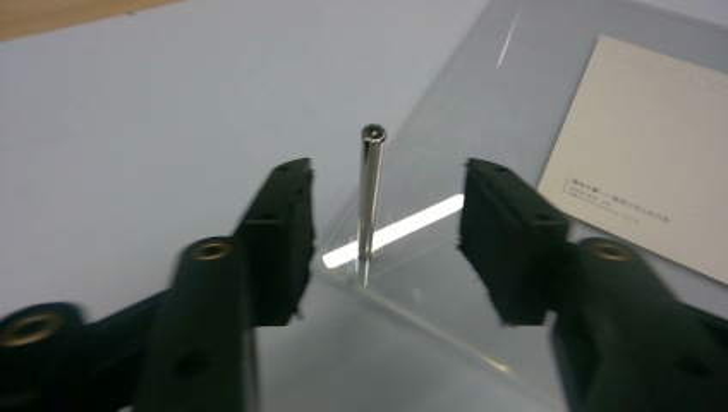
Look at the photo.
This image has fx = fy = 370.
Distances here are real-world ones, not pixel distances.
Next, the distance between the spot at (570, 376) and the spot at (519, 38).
21.2 centimetres.
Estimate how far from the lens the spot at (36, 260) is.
14.5 centimetres.
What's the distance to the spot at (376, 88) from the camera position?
19.9 centimetres.
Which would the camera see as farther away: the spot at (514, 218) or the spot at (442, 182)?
The spot at (442, 182).
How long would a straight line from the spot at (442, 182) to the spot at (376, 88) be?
6.8 centimetres.
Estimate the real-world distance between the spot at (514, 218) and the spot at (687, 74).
20.8 centimetres.
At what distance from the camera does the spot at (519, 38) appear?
22.3 centimetres.
